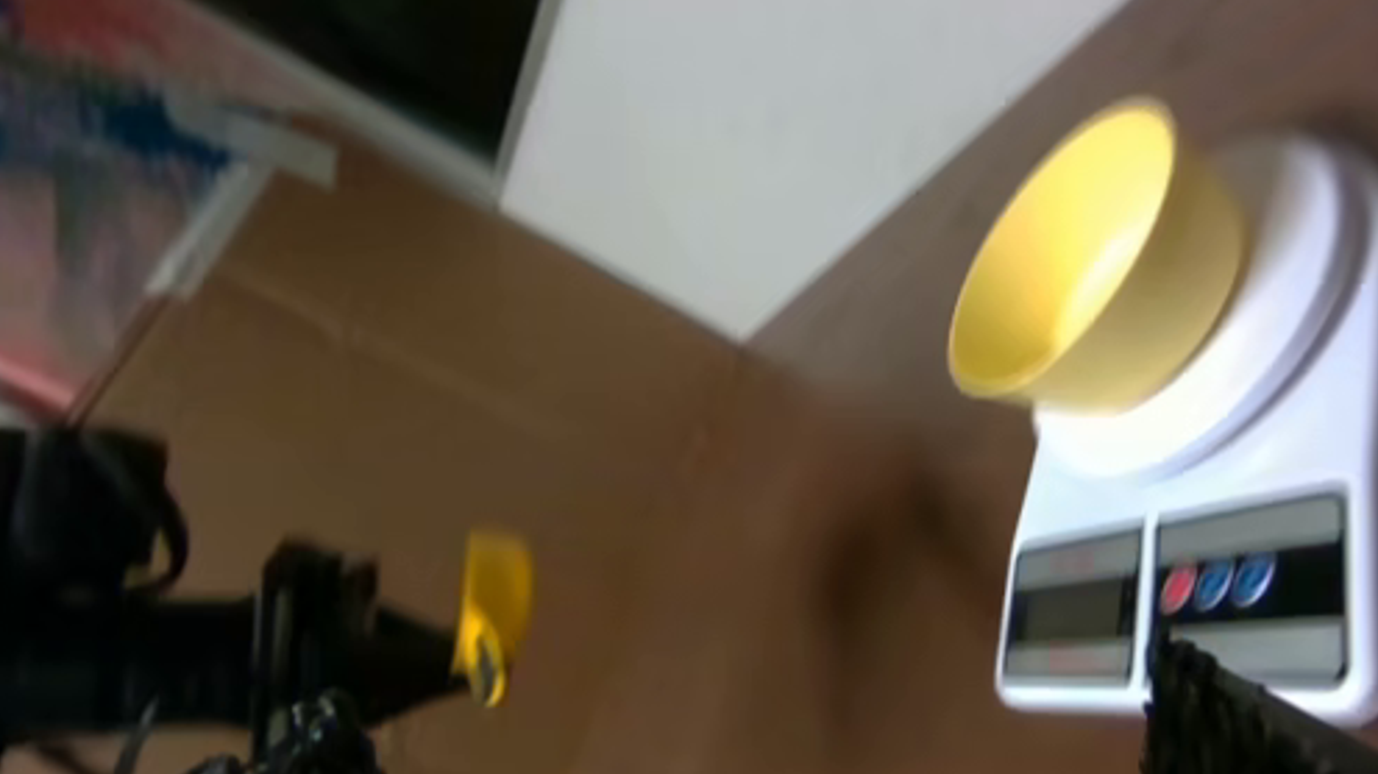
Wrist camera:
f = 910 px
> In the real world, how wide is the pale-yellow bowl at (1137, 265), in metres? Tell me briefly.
The physical width of the pale-yellow bowl at (1137, 265) comes out to 0.103m.
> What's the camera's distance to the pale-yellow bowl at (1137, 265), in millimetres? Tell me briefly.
In camera coordinates, the pale-yellow bowl at (1137, 265) has a depth of 283mm.
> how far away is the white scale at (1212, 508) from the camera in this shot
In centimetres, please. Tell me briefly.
The estimated depth of the white scale at (1212, 508) from the camera is 29.0cm.
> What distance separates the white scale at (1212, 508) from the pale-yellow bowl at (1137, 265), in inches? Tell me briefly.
Straight-line distance, the white scale at (1212, 508) to the pale-yellow bowl at (1137, 265): 3.2in.
